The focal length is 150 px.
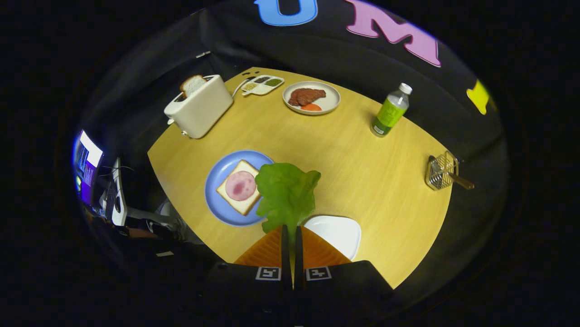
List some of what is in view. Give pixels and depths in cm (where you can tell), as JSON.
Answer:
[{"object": "white toaster", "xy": [199, 108], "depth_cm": 36.0}, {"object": "bread slice", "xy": [192, 84], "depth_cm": 30.7}, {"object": "blue plate", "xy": [216, 181], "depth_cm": 35.4}, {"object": "divided sauce dish", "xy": [262, 85], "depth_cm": 52.1}, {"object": "wooden handle", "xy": [463, 181]}, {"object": "orange slice", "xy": [311, 108], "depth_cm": 44.1}]

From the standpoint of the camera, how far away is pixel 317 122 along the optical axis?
43.1 cm

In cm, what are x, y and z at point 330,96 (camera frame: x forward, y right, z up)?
(46.7, 13.3, 30.0)

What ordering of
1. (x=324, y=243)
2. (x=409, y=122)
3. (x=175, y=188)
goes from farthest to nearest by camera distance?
1. (x=409, y=122)
2. (x=175, y=188)
3. (x=324, y=243)

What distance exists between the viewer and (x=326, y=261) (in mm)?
80

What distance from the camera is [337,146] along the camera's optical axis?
0.389 meters

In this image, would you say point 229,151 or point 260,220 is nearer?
point 260,220

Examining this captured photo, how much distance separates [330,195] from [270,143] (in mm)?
229

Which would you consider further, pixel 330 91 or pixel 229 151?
pixel 330 91

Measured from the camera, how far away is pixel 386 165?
35.1cm

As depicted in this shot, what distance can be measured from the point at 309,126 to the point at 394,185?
0.312m

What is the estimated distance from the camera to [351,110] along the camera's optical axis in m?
0.446

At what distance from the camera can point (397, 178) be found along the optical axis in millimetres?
330

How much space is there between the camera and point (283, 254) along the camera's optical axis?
3.55 inches

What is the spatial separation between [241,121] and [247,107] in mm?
79

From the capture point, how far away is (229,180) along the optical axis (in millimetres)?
324

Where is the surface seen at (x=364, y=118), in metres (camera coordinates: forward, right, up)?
(0.427, 0.235, 0.194)

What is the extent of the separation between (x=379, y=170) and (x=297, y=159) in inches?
8.76
